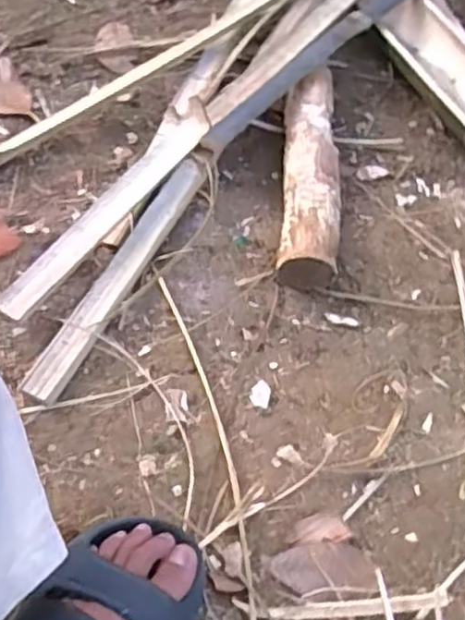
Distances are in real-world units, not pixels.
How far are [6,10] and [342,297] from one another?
617mm

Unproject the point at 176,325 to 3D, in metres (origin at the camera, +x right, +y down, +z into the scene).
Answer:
(-0.057, 0.016, 0.717)

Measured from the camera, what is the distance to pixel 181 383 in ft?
2.221

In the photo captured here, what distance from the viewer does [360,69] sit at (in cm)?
96.4

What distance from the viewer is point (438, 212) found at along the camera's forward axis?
832 millimetres

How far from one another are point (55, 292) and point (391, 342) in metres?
0.343

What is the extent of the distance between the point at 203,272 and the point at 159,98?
0.902 ft

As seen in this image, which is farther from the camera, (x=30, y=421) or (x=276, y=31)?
(x=276, y=31)

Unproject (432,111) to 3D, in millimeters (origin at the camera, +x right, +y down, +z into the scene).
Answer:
(258, -256, 930)

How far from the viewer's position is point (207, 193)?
2.626 ft

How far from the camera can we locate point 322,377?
2.308 ft

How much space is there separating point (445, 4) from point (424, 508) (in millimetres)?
758

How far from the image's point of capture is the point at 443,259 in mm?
790

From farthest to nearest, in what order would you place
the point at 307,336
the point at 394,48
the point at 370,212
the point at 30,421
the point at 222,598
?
the point at 394,48 → the point at 370,212 → the point at 307,336 → the point at 30,421 → the point at 222,598

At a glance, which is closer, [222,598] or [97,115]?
[222,598]

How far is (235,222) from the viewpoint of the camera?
0.795 meters

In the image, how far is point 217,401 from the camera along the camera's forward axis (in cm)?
67.6

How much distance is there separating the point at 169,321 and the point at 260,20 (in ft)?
1.417

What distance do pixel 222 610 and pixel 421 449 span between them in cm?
23.6

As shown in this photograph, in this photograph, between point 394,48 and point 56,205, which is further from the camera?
point 394,48

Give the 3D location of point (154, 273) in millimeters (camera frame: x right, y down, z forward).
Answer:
(-81, -38, 736)

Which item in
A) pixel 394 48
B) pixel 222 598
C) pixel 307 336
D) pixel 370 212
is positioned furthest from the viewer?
pixel 394 48

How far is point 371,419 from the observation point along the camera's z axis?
2.216 ft
